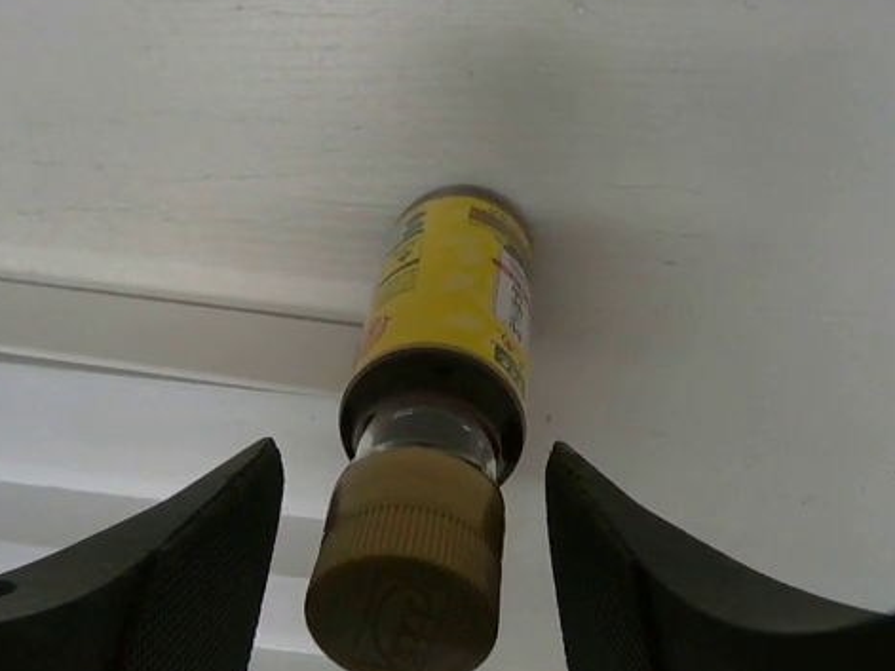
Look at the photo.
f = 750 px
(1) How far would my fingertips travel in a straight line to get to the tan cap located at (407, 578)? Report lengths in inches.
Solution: 2.0
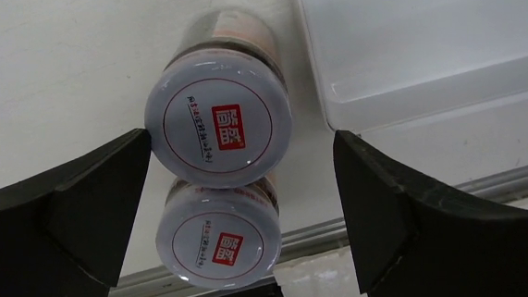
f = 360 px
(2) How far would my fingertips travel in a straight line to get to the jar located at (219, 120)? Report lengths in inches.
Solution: 0.4
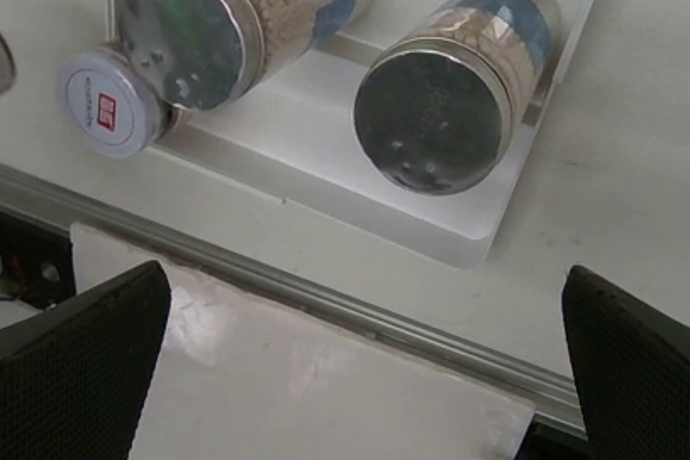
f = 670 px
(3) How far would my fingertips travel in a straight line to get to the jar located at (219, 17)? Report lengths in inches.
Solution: 5.6
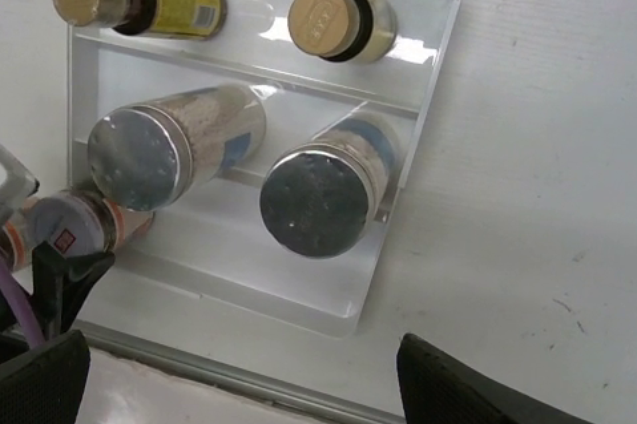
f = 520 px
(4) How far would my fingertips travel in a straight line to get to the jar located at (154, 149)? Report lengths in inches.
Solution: 6.4
